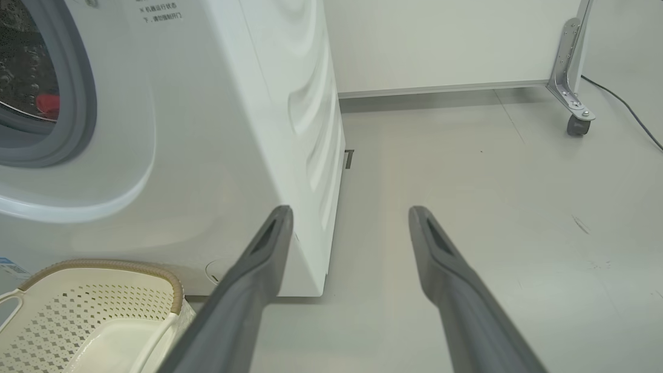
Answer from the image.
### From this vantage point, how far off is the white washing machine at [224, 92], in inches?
9.8 inches

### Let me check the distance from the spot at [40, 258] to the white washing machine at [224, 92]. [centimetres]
46.1 centimetres

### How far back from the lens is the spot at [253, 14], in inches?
10.5 inches

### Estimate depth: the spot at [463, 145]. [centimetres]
74.8 centimetres

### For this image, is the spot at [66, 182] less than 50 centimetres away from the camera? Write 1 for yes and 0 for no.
1

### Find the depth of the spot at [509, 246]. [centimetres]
50.1 centimetres

